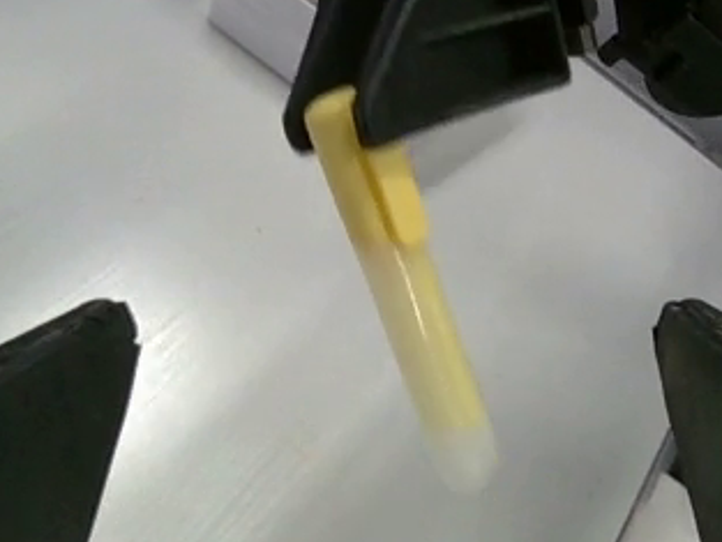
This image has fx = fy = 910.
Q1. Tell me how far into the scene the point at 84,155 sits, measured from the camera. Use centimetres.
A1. Approximately 55.4 cm.

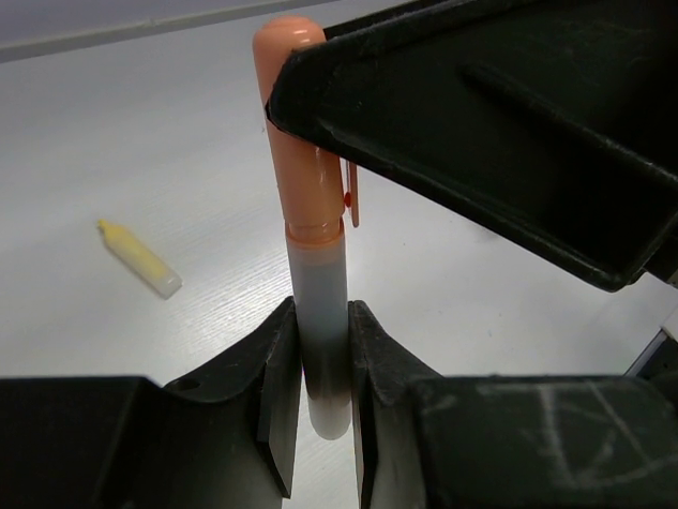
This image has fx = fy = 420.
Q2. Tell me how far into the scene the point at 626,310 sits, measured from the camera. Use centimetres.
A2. Approximately 56.3 cm.

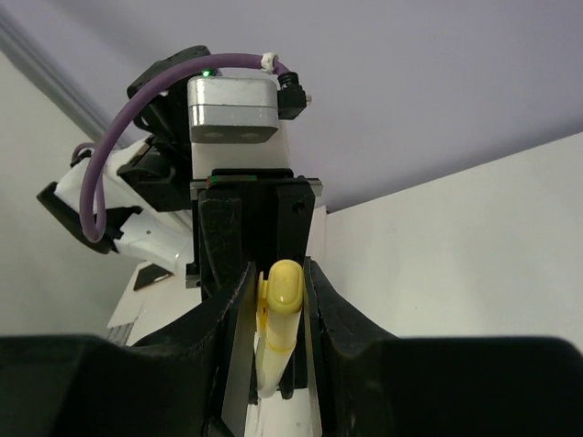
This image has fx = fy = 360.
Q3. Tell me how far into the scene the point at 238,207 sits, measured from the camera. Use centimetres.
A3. Approximately 20.0 cm.

